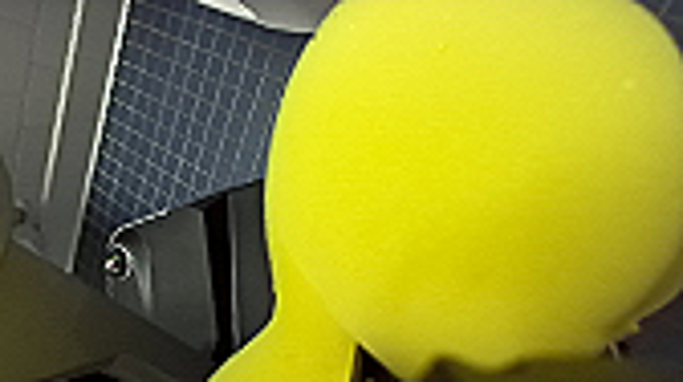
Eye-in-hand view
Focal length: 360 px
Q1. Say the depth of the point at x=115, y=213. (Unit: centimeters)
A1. 100.3 centimeters

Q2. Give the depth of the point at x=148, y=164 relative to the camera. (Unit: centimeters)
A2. 93.1 centimeters

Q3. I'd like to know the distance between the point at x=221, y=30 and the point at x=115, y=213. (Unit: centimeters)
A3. 59.9 centimeters

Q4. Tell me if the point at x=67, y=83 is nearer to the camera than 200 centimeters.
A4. yes

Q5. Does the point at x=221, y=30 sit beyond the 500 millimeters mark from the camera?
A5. yes

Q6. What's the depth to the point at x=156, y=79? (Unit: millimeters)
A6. 887 millimeters

